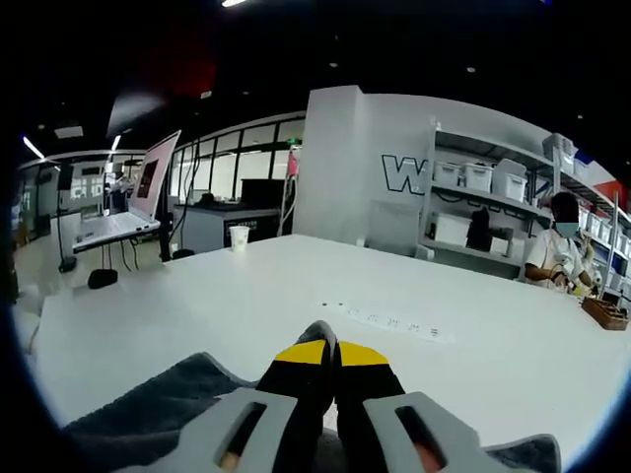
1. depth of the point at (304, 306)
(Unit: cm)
Around 39.5 cm.
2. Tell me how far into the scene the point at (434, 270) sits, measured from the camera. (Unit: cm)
I'd estimate 73.1 cm.
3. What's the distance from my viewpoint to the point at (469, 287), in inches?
I'd estimate 22.8 in.
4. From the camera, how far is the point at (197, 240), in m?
About 2.193 m.
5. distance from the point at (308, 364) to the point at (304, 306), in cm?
About 32.5 cm apart.
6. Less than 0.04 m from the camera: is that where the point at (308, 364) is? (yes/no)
No
